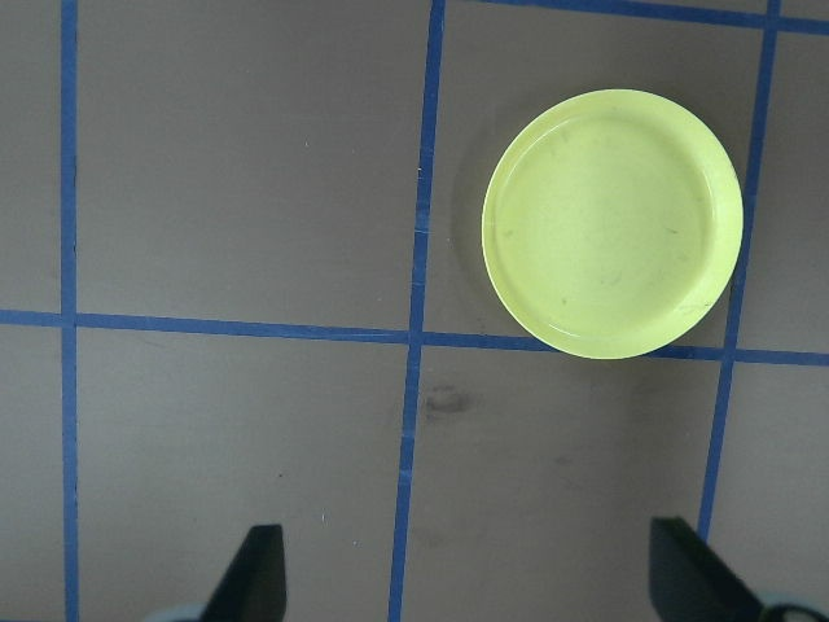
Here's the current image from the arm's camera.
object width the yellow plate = 18.4cm
